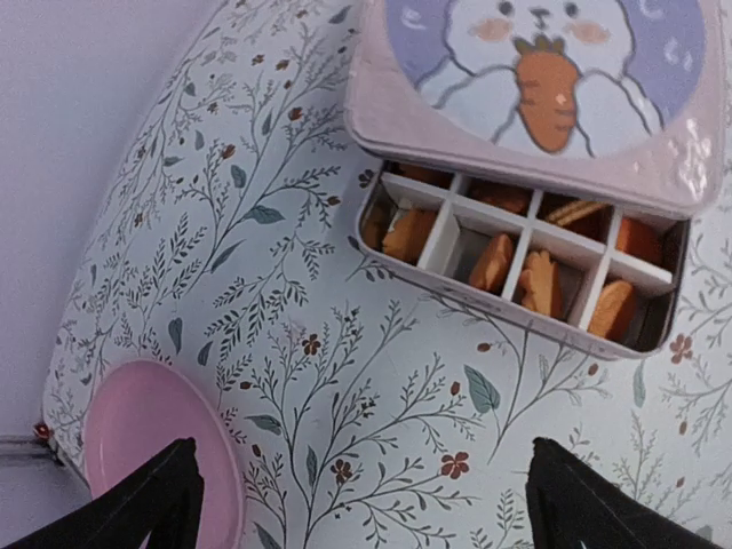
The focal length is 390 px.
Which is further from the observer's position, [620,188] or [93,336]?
[93,336]

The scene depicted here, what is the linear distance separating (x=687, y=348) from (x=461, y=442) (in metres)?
0.160

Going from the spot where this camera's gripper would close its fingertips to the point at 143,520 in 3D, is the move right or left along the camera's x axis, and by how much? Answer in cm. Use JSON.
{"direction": "left", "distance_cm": 4.7}

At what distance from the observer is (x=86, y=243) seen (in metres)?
0.397

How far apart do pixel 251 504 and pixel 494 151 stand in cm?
28.7

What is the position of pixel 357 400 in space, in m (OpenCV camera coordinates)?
(-0.003, 0.087, 0.248)

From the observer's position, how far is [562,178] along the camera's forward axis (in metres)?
0.147

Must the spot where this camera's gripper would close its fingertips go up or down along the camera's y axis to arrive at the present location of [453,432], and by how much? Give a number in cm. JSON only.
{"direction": "down", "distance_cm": 5.0}

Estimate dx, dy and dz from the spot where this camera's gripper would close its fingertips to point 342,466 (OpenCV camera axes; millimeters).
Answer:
(-14, 81, 145)

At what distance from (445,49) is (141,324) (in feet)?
1.112

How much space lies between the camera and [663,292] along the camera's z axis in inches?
6.67

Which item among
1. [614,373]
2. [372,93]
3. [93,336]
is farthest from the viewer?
[93,336]

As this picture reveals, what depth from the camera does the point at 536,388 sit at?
0.213 meters

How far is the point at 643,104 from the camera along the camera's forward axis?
5.15 inches

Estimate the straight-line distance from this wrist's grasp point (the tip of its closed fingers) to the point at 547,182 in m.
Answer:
0.131

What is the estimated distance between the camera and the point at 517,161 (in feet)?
0.500

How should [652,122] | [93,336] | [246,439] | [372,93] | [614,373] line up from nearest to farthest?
1. [652,122]
2. [372,93]
3. [614,373]
4. [246,439]
5. [93,336]

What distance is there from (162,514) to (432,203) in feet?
0.656

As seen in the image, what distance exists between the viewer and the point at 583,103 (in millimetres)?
141

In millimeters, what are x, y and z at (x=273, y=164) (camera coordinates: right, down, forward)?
(-76, -89, 319)

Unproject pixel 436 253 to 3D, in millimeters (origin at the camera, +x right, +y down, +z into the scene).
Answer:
(40, -9, 211)

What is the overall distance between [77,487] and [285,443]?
1.265 ft

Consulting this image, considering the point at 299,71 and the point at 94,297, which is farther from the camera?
the point at 94,297

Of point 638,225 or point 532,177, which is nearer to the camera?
point 532,177

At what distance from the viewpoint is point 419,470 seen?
0.223 metres

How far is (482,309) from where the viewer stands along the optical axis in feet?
0.762

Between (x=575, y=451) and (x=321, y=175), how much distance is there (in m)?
0.267
